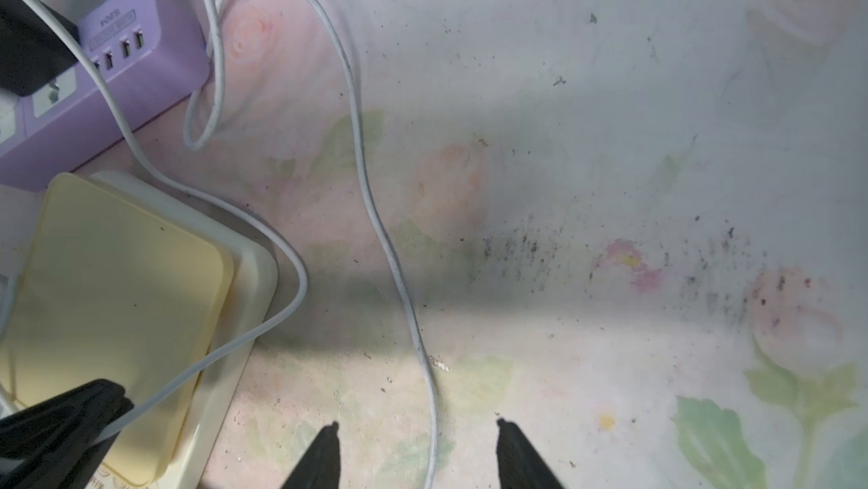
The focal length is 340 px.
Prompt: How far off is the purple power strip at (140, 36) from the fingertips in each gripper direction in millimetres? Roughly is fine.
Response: left 155 millimeters, then up 99 millimeters, then forward 158 millimeters

